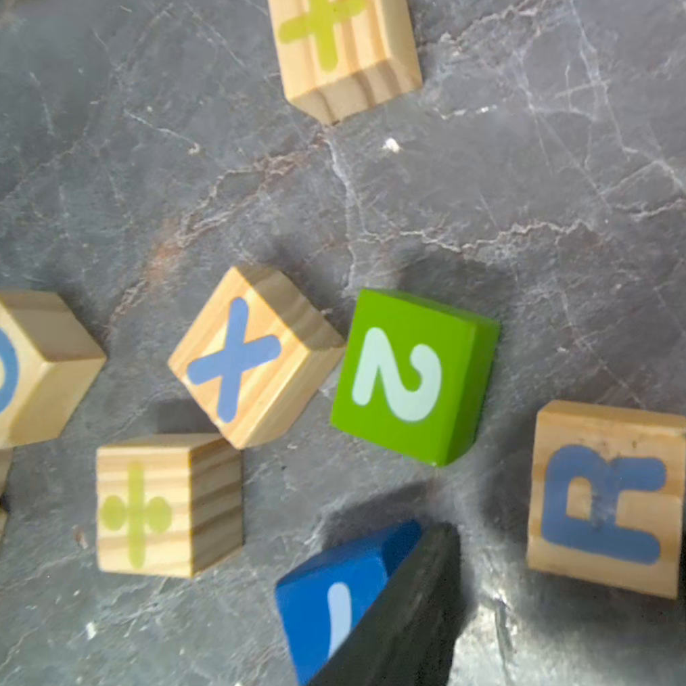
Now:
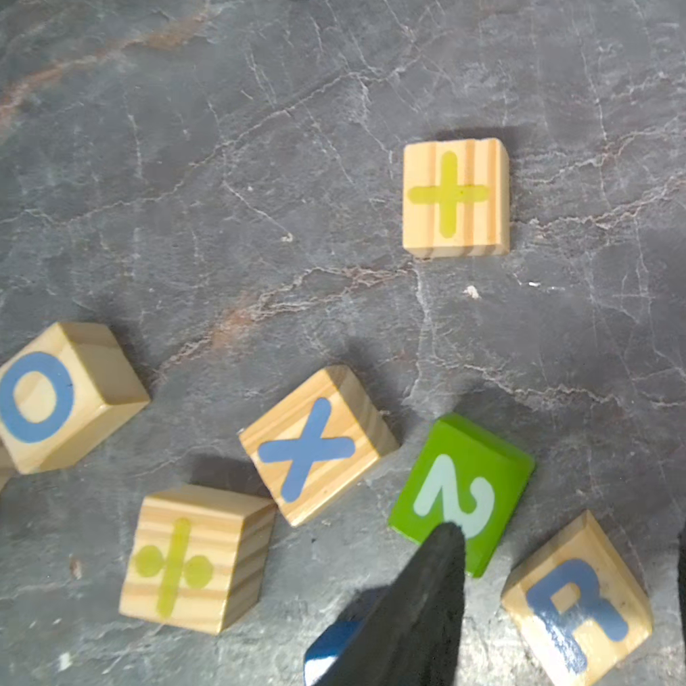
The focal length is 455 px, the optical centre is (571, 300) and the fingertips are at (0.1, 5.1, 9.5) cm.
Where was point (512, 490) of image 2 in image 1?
[461, 353]
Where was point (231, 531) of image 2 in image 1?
[179, 466]
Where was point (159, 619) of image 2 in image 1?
[134, 570]
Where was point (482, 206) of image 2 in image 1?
[360, 18]
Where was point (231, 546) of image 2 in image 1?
[183, 482]
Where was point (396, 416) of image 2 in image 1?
[339, 312]
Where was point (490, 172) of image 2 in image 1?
out of view
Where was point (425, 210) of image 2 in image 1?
[300, 47]
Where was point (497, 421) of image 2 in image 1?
[448, 288]
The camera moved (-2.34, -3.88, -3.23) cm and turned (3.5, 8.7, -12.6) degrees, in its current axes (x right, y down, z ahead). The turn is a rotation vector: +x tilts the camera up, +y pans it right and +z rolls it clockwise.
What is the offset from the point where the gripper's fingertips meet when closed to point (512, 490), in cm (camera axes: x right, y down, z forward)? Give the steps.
In image 1: (461, 353)
Lens distortion: small
Without the rotation = (461, 353) rotated by (-3.5, -8.7, 12.6) degrees = (371, 350)
Parallax in x = 371 − 512 = -141 px
Pixels from centre = 371 − 571 = -200 px
Depth = (focal length × move right − pixels from centre × move ahead) ÷ parallax = (455 × (-2.34) − (-200) × (-3.23)) ÷ (-141) = (-1064.7 − 646) ÷ (-141) = -1710.7 ÷ (-141) = 12.1 cm
Right of the camera ≈ -1.6 cm
Down from the camera ≈ 4.7 cm
Offset = (right, down, depth) − fingertips = (-1.6, 4.7, 12.1) − (0.1, 5.1, 9.5) = (-1.7, -0.4, 2.6) cm
Would the fingertips close on that exact spot? no
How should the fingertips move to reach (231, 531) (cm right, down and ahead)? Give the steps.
In image 1: (179, 466)
Lens distortion: small
Without the rotation = (179, 466) rotated by (-3.5, -8.7, 12.6) degrees = (-9, 413)
Parallax in x = -9 − 231 = -240 px
Pixels from centre = -9 − 571 = -580 px
Depth = (focal length × move right − pixels from centre × move ahead) ÷ parallax = (455 × (-2.34) − (-580) × (-3.23)) ÷ (-240) = (-1064.7 − 1873.4) ÷ (-240) = -2938.1 ÷ (-240) = 12.2 cm
Right of the camera ≈ -9.1 cm
Down from the camera ≈ 5.8 cm
Offset = (right, down, depth) − fingertips = (-9.1, 5.8, 12.2) − (0.1, 5.1, 9.5) = (-9.2, 0.7, 2.7) cm
Would the fingertips close on that exact spot? no
